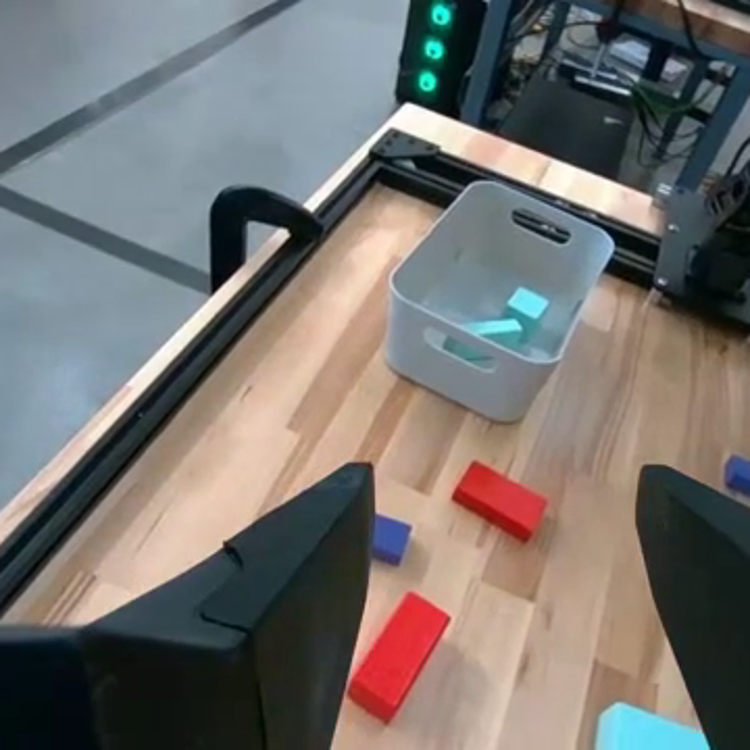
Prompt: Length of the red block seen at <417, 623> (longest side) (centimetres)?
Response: 6.6 centimetres

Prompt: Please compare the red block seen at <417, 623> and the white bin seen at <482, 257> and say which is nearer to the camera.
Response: The red block

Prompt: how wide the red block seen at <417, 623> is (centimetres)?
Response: 2.8 centimetres

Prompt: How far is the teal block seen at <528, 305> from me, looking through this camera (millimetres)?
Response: 587 millimetres

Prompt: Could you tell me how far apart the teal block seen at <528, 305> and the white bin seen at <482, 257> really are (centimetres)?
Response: 7.6 centimetres

